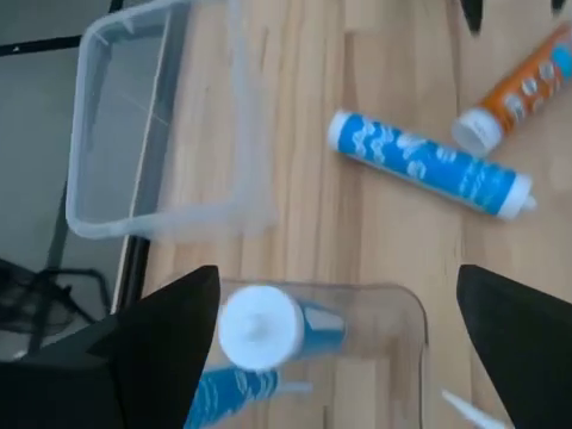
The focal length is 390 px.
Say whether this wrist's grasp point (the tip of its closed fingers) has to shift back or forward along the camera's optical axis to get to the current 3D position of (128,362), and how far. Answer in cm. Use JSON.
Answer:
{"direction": "back", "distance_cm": 4.6}

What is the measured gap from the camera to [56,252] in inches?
65.11

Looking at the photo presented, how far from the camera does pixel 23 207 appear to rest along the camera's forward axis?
5.902ft

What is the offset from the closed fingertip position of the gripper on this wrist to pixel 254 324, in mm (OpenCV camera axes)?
(-33, 41, 105)

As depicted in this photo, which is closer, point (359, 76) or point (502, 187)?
point (502, 187)

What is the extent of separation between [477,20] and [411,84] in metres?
0.167

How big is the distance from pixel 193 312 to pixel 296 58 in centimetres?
51.0

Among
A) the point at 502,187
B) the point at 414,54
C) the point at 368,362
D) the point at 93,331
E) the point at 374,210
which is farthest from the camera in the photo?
the point at 414,54

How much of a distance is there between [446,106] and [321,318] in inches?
12.48

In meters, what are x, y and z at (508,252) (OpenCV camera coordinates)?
(0.233, 0.039, 0.389)

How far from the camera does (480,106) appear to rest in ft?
1.297

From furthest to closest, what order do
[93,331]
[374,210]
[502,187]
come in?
[374,210] > [502,187] > [93,331]

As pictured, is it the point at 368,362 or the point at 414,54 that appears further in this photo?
the point at 414,54

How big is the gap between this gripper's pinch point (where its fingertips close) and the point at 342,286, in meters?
0.329

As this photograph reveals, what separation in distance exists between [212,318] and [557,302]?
8.0cm

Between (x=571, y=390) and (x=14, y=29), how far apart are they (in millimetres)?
2850

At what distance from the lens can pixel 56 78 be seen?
1.999 m

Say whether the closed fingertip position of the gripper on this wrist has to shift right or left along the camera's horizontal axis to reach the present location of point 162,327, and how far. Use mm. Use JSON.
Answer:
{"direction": "left", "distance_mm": 39}

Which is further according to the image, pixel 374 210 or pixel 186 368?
pixel 374 210

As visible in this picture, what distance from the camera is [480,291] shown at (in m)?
0.092

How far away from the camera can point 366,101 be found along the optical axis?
1.599ft

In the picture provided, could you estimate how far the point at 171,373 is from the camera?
78 millimetres

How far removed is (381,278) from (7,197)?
1999 millimetres

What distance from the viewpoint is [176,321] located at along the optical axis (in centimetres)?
7.9

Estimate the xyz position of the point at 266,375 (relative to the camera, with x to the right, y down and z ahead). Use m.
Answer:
(-0.018, 0.156, 0.371)

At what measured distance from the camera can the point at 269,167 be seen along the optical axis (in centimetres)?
49.9

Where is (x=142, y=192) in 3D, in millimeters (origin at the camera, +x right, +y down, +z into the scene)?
(-185, -28, 509)
